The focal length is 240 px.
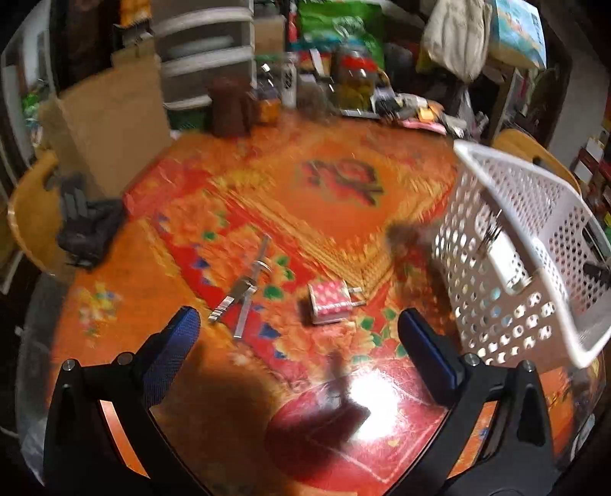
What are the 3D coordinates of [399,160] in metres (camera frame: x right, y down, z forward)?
(0.181, -0.146, 0.385)

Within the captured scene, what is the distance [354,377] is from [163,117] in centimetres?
51.0

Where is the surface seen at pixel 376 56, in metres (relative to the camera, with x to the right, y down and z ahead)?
(0.343, -0.826, 0.776)

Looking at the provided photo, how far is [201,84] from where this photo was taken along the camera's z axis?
1.318 feet

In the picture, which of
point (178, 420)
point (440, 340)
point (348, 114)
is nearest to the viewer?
point (440, 340)

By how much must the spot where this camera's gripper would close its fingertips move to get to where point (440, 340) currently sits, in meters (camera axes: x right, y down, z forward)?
(0.055, 0.005, -0.056)

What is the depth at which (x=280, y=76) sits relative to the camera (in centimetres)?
45.8

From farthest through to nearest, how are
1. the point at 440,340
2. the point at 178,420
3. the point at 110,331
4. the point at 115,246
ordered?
the point at 115,246 → the point at 110,331 → the point at 178,420 → the point at 440,340

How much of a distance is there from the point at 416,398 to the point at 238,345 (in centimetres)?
15.9

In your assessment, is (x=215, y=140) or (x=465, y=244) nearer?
(x=465, y=244)

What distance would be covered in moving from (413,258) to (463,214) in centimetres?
8.8

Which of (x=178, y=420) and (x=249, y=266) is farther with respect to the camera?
(x=249, y=266)

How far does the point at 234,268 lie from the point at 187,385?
0.409ft

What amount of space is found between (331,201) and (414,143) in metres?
0.305

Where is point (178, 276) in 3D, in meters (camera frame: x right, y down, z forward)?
(-0.126, 0.038, 0.220)

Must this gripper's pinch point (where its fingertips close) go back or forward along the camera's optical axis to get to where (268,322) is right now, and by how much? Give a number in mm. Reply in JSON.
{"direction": "forward", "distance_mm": 64}

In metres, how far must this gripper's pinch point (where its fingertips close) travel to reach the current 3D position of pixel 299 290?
0.087

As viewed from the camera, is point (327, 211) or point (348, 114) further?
point (348, 114)

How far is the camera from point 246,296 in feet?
0.668

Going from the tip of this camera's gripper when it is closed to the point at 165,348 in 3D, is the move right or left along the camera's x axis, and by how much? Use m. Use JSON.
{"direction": "left", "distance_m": 0.050}

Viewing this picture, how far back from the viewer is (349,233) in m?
0.265

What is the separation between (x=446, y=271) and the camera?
19.8cm

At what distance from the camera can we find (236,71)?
419 millimetres

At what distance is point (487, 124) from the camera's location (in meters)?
0.661

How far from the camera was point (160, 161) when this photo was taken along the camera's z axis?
14.59 inches

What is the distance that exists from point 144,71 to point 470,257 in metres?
0.523

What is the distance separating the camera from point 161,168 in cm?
35.6
